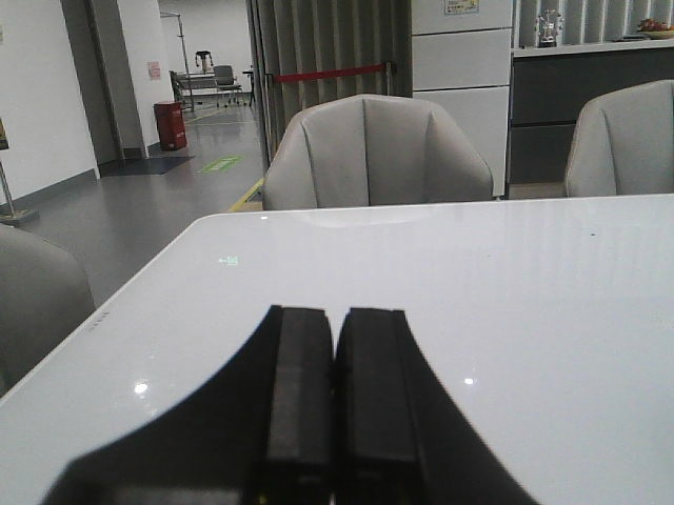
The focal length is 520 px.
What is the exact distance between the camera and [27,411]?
43.2 cm

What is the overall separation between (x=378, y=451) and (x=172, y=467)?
27mm

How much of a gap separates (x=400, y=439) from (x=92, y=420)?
41.6cm

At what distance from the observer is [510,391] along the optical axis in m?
0.412

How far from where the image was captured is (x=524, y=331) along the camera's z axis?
1.625ft

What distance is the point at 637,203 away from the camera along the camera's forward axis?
0.837m

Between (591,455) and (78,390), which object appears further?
(78,390)

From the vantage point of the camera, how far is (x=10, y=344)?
2.061 ft

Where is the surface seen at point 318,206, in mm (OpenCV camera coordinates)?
(-44, -51, 1173)

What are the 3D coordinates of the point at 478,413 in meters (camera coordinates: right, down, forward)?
(0.106, 0.139, 0.391)

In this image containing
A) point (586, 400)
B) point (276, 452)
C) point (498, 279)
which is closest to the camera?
point (276, 452)

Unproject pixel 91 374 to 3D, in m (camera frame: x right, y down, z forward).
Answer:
(-0.227, 0.133, 0.478)

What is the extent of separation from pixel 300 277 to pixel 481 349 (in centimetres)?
25.9

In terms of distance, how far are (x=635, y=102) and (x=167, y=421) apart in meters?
1.186

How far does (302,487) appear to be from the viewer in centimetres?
7.0

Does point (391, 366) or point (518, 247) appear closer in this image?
point (391, 366)

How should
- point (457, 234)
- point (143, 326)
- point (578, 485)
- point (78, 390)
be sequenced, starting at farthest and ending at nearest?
1. point (457, 234)
2. point (143, 326)
3. point (78, 390)
4. point (578, 485)

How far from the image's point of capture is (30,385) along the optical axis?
18.44 inches

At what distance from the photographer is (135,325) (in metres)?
0.561

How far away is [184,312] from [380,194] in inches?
27.43

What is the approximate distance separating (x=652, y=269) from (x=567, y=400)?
0.962ft

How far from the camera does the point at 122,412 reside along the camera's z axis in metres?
0.421

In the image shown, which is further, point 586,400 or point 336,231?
point 336,231
